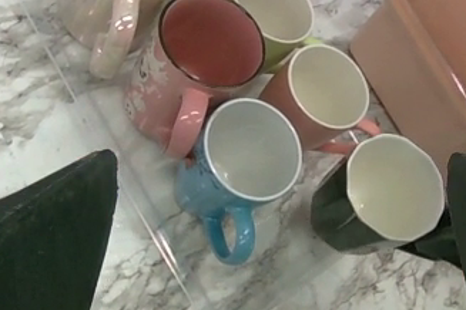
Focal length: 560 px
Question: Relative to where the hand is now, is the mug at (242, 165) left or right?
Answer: Left

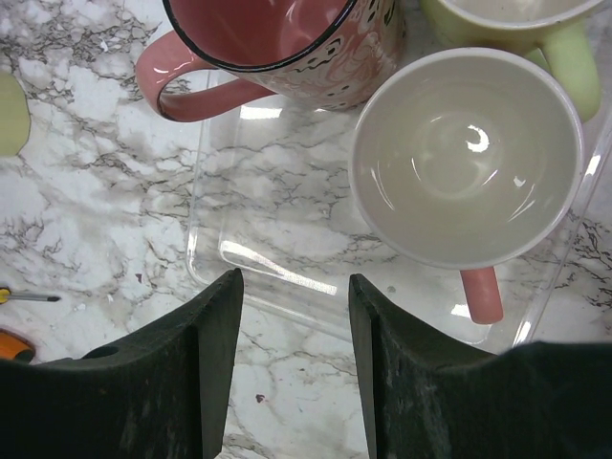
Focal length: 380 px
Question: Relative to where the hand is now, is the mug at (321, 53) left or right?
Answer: Right

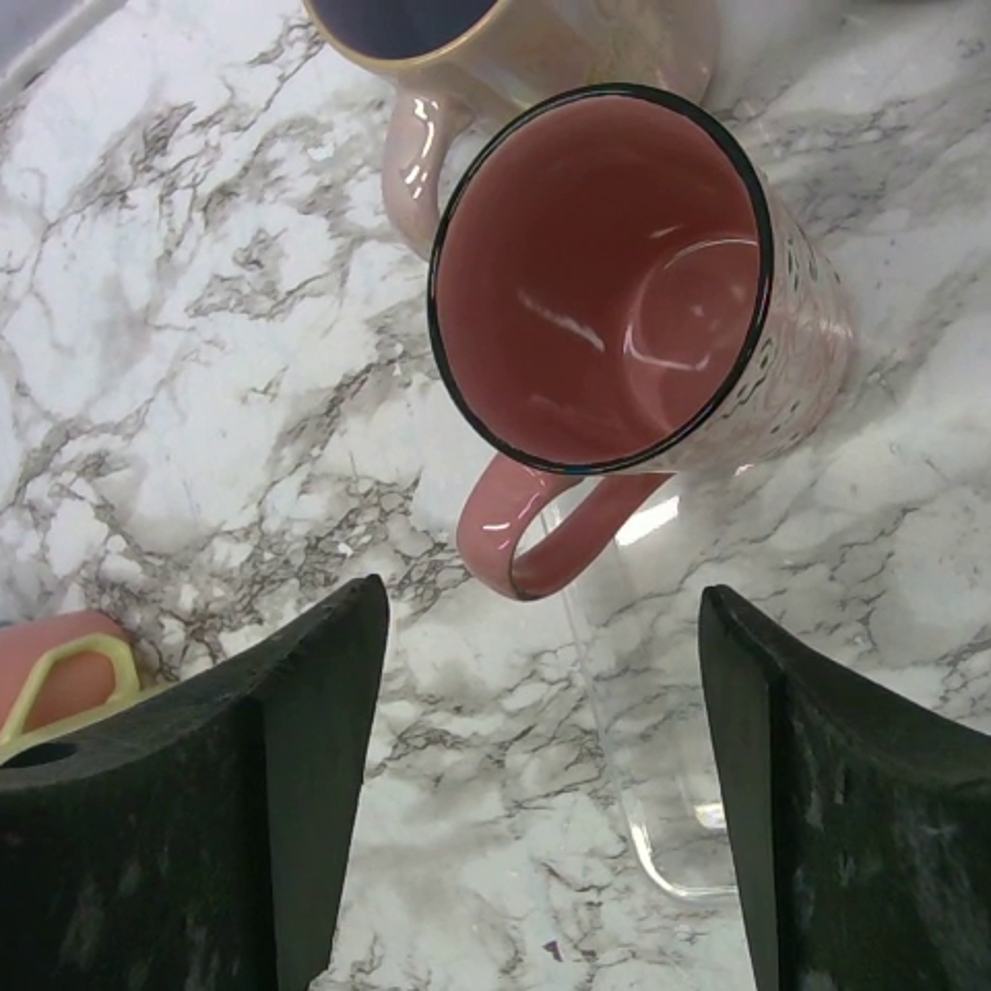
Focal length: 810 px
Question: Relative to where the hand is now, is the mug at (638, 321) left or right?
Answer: Right

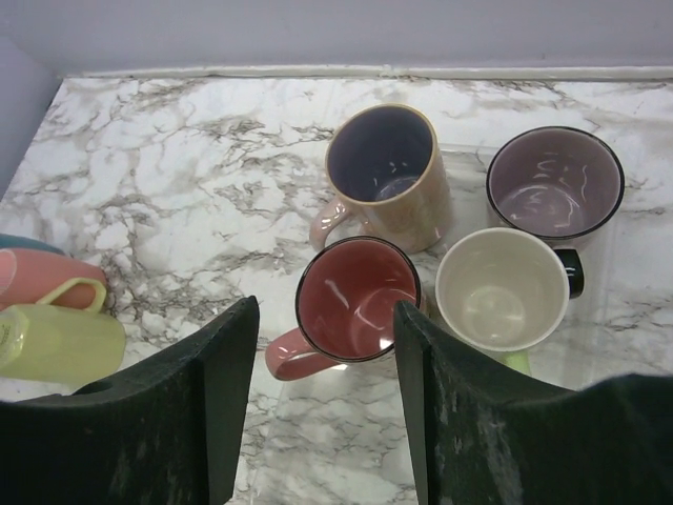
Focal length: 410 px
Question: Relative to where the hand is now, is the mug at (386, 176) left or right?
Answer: Right

